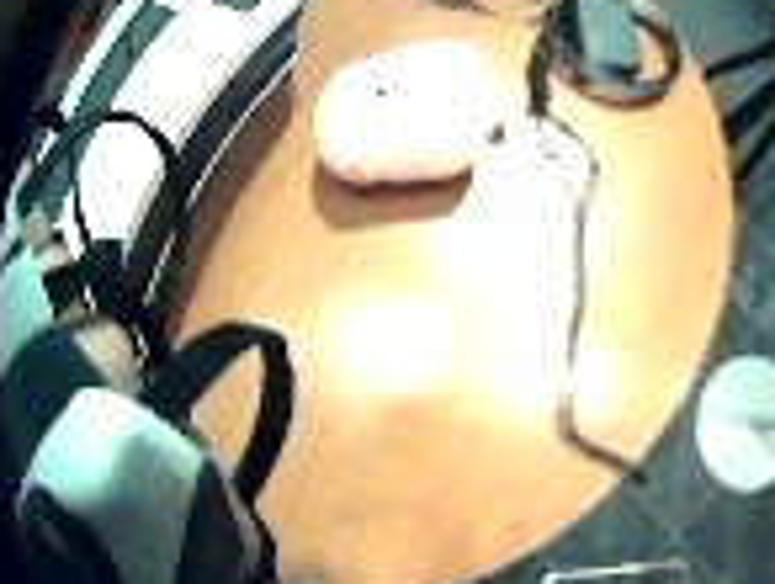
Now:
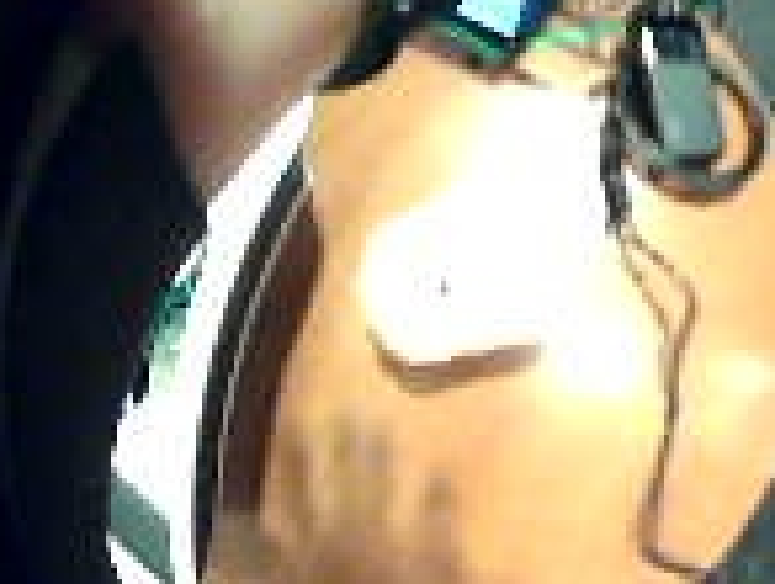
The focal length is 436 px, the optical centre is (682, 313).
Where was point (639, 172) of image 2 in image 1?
[562, 78]
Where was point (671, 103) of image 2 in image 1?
[594, 26]
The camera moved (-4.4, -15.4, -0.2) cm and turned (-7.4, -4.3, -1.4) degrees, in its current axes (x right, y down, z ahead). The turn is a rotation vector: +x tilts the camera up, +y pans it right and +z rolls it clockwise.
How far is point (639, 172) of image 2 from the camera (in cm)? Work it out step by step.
Same point in image 1: (562, 78)
Lens distortion: too large to triangulate
Depth by eye ≈ 32.6 cm
